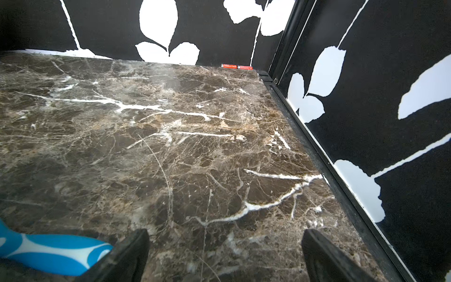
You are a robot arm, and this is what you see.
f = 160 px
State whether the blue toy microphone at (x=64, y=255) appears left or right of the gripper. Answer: Should be left.
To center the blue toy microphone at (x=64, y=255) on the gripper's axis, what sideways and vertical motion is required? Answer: Shift 12.3 centimeters left and 3.7 centimeters down.
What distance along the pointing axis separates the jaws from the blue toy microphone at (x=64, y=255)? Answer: I'd say 1.0 centimeters.
